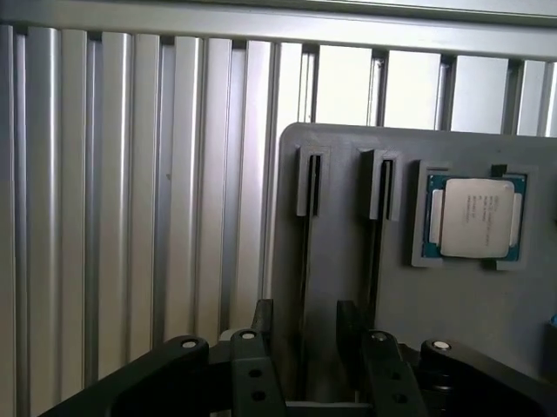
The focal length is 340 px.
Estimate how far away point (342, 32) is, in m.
0.191
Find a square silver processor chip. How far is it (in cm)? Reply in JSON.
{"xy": [476, 204], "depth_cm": 17.9}
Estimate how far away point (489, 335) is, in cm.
19.9
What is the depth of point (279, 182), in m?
0.193
